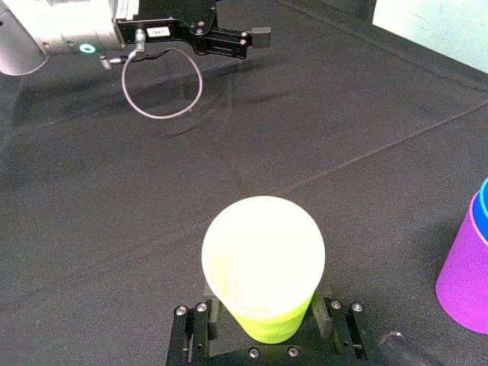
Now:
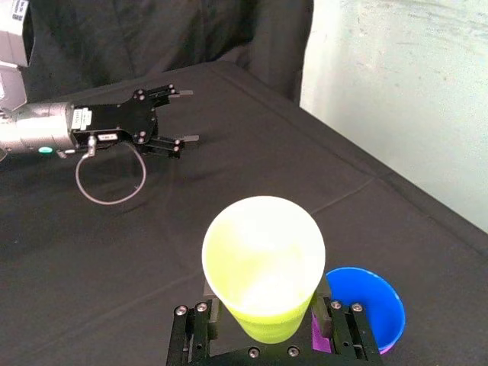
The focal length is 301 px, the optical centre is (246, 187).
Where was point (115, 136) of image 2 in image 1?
[167, 31]
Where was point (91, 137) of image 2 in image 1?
[139, 31]
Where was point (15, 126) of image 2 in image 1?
[51, 11]
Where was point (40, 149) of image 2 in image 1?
[81, 47]
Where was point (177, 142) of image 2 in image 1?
[243, 34]
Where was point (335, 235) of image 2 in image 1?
[448, 160]
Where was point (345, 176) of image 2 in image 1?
[451, 95]
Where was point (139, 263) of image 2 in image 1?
[196, 186]
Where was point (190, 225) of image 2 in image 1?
[254, 147]
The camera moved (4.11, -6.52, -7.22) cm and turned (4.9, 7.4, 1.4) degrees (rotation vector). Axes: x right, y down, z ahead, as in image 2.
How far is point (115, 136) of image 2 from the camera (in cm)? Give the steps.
In image 1: (167, 31)
Lens distortion: small
Corrected for the turn = (167, 31) rotated by (-4.9, -7.4, -1.4) degrees = (124, 59)
Disparity in y = 59 − 136 = -77 px
Pixels from centre = 59 − 187 = -128 px
Depth = (focal length × move down − pixels from centre × move ahead) ÷ disparity = (301 × (-6.52) − (-128) × (-7.22)) ÷ (-77) = (-1962.52 − 924.16) ÷ (-77) = -2886.68 ÷ (-77) = 37.5 cm
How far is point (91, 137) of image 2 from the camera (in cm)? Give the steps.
In image 1: (139, 31)
Lens distortion: small
Corrected for the turn = (139, 31) rotated by (-4.9, -7.4, -1.4) degrees = (95, 58)
Disparity in y = 58 − 137 = -79 px
Pixels from centre = 58 − 187 = -129 px
Depth = (focal length × move down − pixels from centre × move ahead) ÷ disparity = (301 × (-6.52) − (-129) × (-7.22)) ÷ (-79) = (-1962.52 − 931.38) ÷ (-79) = -2893.9 ÷ (-79) = 36.6 cm
